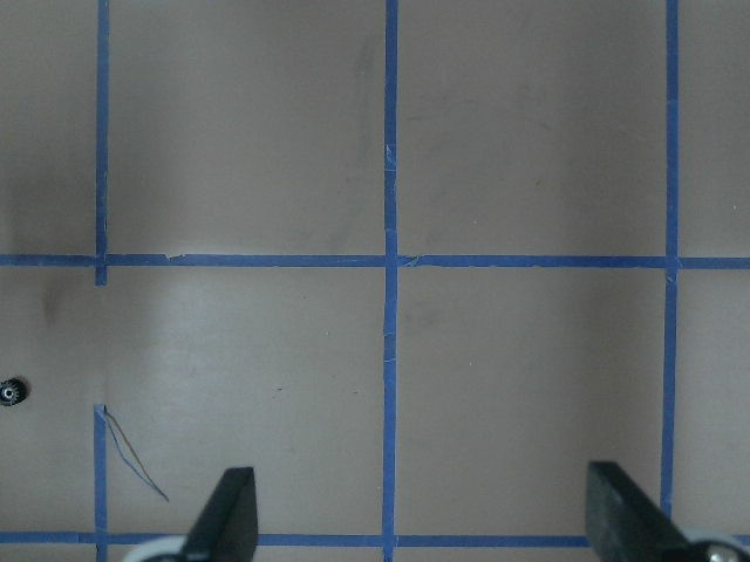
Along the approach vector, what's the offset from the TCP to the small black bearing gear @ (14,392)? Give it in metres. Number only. 0.290
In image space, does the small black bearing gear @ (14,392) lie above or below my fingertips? above
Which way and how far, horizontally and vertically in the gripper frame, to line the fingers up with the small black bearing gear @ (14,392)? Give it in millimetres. left: 319 / down: 69
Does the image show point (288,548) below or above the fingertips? below
